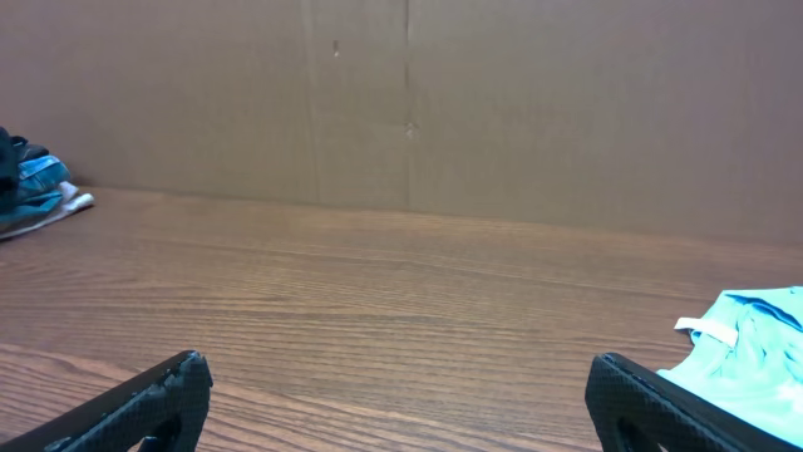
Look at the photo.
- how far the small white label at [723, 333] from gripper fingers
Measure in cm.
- approximately 41.6 centimetres
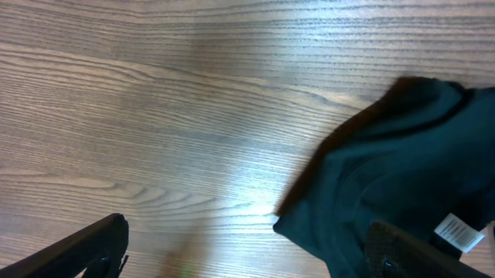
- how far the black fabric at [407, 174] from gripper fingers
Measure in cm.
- approximately 26.0 centimetres
